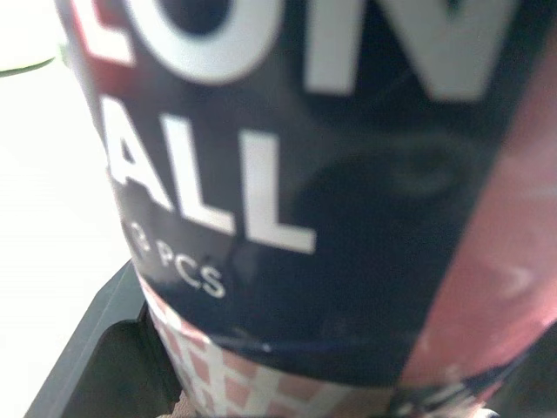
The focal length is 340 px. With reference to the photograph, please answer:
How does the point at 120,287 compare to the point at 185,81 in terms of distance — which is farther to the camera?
the point at 120,287

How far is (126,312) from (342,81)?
2.15 inches

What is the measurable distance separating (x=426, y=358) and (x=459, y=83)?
0.173ft

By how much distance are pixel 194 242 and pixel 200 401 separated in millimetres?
34

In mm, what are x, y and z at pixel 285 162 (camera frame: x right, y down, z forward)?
(1, -7, 49)

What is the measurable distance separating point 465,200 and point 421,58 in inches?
0.81

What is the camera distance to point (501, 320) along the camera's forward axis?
61 mm

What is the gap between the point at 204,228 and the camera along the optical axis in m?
0.06

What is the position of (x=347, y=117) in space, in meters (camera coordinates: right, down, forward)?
(0.009, -0.012, 0.044)

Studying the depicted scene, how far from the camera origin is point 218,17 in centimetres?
4.2

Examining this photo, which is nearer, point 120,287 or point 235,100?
point 235,100

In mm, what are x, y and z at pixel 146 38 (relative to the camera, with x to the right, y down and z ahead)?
(-18, -24, 47)

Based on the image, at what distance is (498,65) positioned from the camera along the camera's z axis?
4.1 centimetres

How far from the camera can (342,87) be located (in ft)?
0.14

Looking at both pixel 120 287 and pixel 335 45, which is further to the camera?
pixel 120 287

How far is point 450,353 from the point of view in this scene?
0.221 feet

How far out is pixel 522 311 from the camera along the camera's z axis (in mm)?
57

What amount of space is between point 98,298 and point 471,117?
7.0 cm

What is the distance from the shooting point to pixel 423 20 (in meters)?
0.04

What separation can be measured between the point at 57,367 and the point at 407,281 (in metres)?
0.06

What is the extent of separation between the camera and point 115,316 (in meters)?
0.06
